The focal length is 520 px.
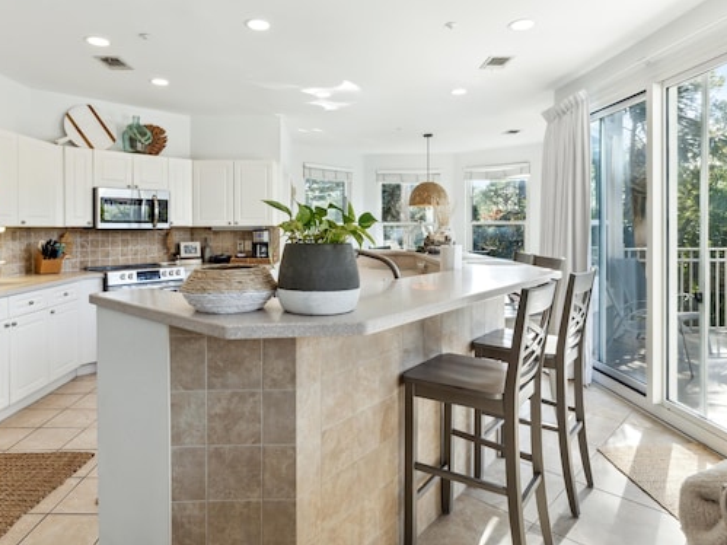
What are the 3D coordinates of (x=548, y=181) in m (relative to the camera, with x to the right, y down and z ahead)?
(1.70, -0.84, 4.89)

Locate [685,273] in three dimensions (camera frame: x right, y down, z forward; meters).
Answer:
(2.12, 0.01, 3.55)

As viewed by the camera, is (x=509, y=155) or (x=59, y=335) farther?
(x=509, y=155)

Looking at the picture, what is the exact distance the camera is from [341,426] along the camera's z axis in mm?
1696

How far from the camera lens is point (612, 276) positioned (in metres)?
4.42

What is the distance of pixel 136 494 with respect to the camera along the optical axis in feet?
5.36

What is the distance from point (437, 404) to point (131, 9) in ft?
9.35

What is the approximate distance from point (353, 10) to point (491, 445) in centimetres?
257

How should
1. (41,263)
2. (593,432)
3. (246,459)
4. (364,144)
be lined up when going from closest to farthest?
(246,459), (593,432), (41,263), (364,144)

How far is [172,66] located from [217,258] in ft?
7.26

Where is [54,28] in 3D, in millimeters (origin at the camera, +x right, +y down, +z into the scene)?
(-2018, -1592, 3266)

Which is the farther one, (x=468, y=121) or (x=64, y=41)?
(x=468, y=121)

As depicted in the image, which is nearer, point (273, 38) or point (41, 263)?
point (273, 38)

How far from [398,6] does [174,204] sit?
10.7 ft

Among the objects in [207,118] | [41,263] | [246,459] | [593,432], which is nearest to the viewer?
[246,459]

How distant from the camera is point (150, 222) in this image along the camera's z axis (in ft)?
16.7

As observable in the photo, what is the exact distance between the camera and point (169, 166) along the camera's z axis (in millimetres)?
5285

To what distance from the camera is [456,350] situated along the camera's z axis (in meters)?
2.49

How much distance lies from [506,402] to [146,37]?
10.8 ft

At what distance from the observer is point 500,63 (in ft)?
13.7

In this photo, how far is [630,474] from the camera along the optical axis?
9.37 ft

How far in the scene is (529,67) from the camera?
14.2 ft

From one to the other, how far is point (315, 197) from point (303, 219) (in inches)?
265
